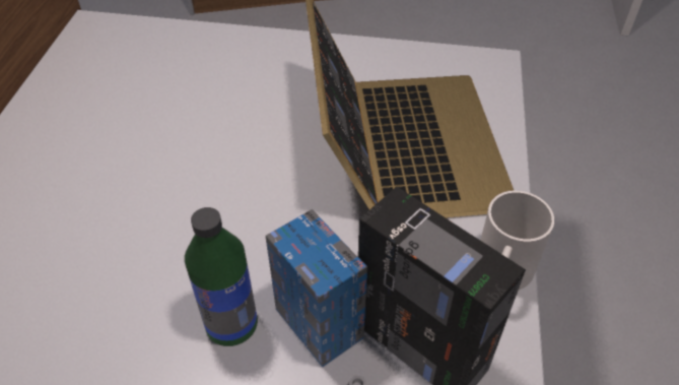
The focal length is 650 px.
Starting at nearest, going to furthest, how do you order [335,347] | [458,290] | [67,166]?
1. [458,290]
2. [335,347]
3. [67,166]

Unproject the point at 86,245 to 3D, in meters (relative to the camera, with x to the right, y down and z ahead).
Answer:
(-0.345, 0.072, 0.897)

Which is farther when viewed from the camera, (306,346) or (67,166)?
(67,166)

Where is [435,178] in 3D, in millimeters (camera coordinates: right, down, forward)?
(144, -21, 961)

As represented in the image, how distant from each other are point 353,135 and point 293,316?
28.3 centimetres

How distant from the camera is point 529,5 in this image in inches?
100.69

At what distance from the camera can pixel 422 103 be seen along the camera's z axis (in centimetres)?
107.4

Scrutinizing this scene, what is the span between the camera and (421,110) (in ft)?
3.485

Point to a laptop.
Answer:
(407, 133)

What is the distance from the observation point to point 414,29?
2443 millimetres

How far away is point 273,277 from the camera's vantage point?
765 mm

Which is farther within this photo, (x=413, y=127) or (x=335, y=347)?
(x=413, y=127)

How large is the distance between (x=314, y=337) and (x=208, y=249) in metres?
0.166

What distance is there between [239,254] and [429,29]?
6.326 ft

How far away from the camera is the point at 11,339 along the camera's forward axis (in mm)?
802

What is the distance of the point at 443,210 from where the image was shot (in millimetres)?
920

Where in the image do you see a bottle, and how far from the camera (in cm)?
(220, 279), 68.9 cm

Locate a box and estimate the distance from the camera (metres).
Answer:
[434,293], 0.635 metres

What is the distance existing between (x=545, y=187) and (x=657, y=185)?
1.123ft

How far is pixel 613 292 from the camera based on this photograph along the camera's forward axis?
1.663 metres

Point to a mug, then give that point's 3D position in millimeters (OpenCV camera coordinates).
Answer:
[520, 223], at (242, 42, 855)
